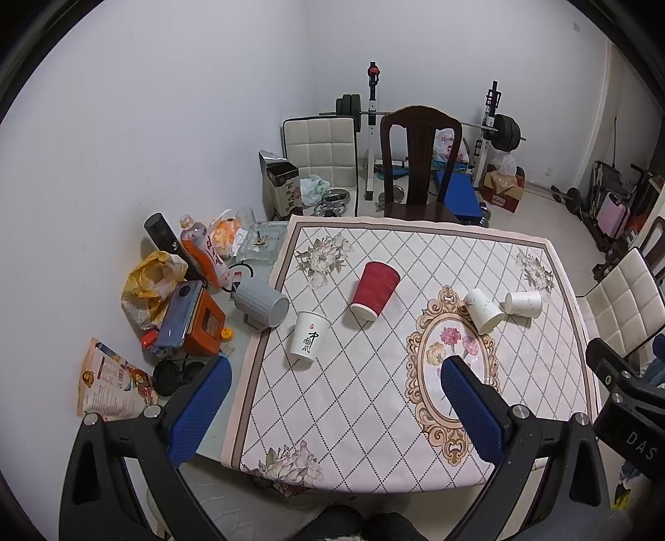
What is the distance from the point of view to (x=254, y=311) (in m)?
0.506

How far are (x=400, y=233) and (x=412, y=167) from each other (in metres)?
0.650

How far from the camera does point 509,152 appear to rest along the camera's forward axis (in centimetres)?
152.6

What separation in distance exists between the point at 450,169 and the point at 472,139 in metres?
1.223

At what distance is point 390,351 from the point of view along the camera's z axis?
494 mm

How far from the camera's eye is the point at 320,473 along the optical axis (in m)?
0.357

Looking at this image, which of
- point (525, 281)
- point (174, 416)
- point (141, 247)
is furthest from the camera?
point (525, 281)

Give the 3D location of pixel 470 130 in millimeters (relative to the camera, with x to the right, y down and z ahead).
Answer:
(1235, -1366, 1772)

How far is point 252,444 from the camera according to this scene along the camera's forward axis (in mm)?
393

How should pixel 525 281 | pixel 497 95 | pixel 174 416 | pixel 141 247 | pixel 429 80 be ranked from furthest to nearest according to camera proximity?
pixel 429 80 → pixel 497 95 → pixel 525 281 → pixel 141 247 → pixel 174 416

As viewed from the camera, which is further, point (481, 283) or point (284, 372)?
point (481, 283)

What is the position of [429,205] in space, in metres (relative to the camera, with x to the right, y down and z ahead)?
(0.526, -0.418, 1.292)

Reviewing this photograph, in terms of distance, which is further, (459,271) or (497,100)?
(497,100)

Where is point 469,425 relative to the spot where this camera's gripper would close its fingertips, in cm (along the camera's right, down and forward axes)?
(5.5, 2.4, -4.9)

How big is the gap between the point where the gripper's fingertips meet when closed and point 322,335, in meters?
0.357

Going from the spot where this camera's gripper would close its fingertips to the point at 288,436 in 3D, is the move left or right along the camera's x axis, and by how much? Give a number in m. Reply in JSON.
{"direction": "left", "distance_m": 0.085}

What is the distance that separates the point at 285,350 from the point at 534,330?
59.4cm

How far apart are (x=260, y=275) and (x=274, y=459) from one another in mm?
444

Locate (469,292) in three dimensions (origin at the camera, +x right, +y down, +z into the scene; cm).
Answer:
(29.7, 2.4, 50.8)

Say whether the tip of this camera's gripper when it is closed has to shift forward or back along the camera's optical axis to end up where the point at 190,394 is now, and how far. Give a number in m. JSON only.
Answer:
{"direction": "back", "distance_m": 0.048}

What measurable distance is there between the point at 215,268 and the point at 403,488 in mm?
620

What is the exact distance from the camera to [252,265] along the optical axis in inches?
26.36

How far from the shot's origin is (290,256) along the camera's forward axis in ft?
2.195

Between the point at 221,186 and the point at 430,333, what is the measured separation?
774 mm

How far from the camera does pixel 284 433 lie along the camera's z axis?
16.04 inches

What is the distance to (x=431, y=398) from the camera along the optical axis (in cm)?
42.6

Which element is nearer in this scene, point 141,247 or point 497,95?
point 141,247
